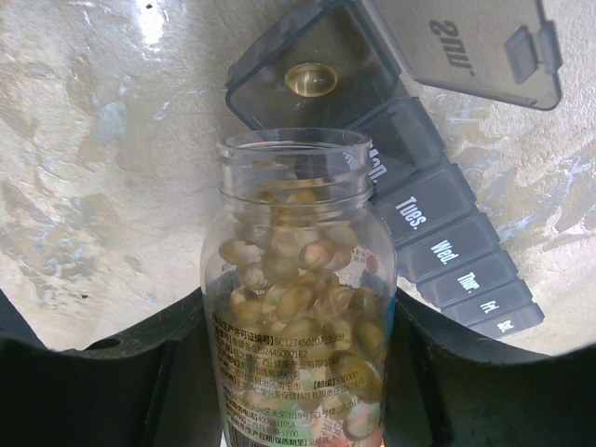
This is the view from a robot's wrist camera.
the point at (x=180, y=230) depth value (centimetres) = 16
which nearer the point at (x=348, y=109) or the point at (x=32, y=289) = point at (x=348, y=109)
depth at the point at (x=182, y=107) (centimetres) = 12
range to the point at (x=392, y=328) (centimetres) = 10
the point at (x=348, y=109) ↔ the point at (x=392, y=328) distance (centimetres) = 6
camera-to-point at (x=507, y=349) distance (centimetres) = 7
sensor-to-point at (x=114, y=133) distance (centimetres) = 12
